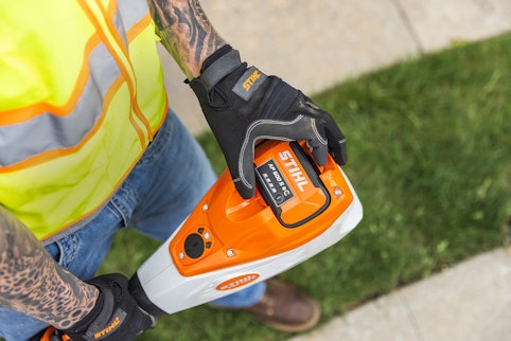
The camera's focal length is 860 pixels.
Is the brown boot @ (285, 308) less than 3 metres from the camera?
Yep
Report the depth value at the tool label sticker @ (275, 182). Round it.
Approximately 1.2 metres
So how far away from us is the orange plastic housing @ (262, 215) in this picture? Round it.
Approximately 1.2 metres
